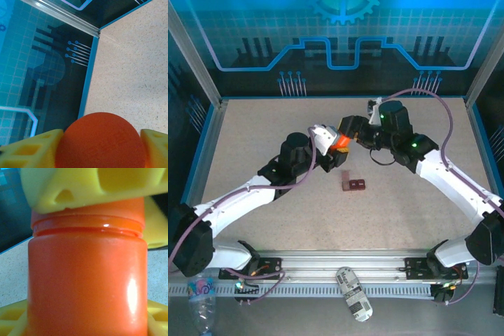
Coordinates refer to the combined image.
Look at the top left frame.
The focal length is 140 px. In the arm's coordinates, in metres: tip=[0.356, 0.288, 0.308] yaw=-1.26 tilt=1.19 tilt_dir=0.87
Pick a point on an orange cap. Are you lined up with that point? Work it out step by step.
Orange cap: at (100, 140)
Spot straight below the gripper: (101, 136)
Gap right in the picture ≈ 0.012 m
Gap up in the picture ≈ -0.003 m
Picture right, in the arm's axes = (cos(yaw), sin(yaw)) = (cos(-1.26), sin(-1.26)) = (0.306, -0.952)
Picture up, in the arm's axes = (-sin(yaw), cos(yaw)) = (0.952, 0.306)
Move = gap right × picture right + gap up × picture up = 0.012 × (0.306, -0.952) + (-0.003) × (0.952, 0.306) = (0.001, -0.012) m
Goal = tip + move = (0.356, 0.288) + (0.001, -0.012) = (0.357, 0.276) m
Distance to move = √(0.001² + (-0.012)²) = 0.012 m
Lined up (within 0.02 m)? 0.012 < 0.02, so yes
